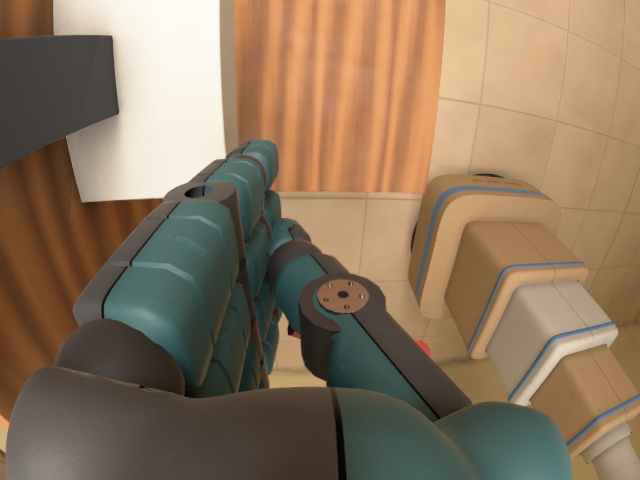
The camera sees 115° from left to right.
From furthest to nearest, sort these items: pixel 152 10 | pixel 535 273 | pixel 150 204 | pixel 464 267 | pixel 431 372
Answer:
1. pixel 464 267
2. pixel 535 273
3. pixel 150 204
4. pixel 152 10
5. pixel 431 372

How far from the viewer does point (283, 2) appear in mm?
378

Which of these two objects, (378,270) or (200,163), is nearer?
(200,163)

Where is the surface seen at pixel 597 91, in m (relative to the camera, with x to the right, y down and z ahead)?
(1.109, -0.594, 0.828)

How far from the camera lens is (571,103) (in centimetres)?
86.7

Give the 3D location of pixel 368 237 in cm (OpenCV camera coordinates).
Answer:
(17.6, -0.9, 114.7)

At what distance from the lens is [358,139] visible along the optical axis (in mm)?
498

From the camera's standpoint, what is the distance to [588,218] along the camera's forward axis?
1.134m

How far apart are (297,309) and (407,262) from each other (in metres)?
1.150

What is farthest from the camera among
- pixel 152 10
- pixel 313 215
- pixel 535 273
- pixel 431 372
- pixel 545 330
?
pixel 313 215

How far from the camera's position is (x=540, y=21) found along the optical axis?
0.720 metres

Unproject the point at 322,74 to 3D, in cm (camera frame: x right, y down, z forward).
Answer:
(0.4, -25.2, 44.1)

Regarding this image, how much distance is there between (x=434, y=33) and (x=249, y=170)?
463 millimetres

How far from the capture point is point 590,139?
36.87 inches

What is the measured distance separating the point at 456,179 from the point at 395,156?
1.811 ft

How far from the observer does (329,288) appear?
114mm

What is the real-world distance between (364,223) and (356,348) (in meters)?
1.038

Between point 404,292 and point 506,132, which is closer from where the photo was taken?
point 506,132

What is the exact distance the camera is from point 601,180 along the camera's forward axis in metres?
1.032

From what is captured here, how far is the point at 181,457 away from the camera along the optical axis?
0.082ft

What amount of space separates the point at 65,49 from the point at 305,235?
17.6 centimetres

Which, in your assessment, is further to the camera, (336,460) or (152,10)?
(152,10)

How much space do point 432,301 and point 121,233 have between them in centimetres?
100.5
